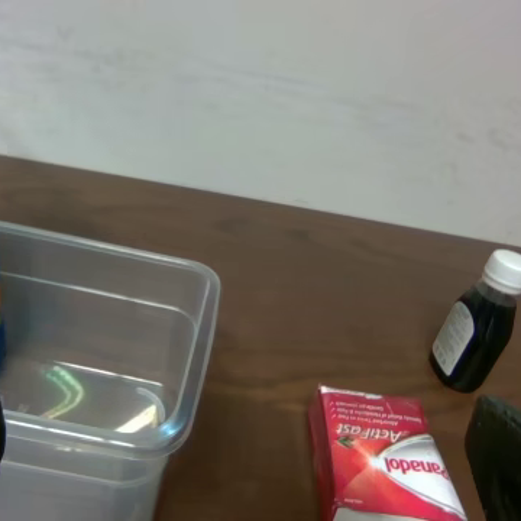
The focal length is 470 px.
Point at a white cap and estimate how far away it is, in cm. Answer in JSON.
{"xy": [510, 268], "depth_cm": 32.6}
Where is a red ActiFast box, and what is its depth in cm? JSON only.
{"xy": [381, 475], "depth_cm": 24.7}
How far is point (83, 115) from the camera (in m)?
0.57
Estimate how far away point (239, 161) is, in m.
0.59
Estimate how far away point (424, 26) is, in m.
0.51
